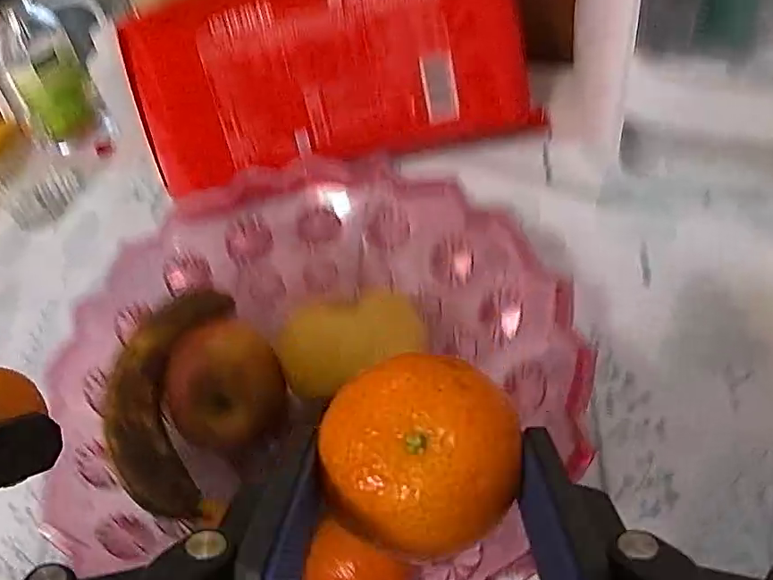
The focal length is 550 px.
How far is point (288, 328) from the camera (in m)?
0.259
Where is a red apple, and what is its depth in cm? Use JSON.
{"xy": [226, 394], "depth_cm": 24.3}
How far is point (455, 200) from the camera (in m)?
0.289
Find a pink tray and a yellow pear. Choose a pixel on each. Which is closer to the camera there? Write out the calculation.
Pink tray: pixel (295, 233), depth ≈ 32.1 cm
Yellow pear: pixel (325, 342), depth ≈ 24.5 cm
Compare the depths: 24.5 < 32.1
Closer to the camera: yellow pear
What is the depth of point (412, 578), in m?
0.204
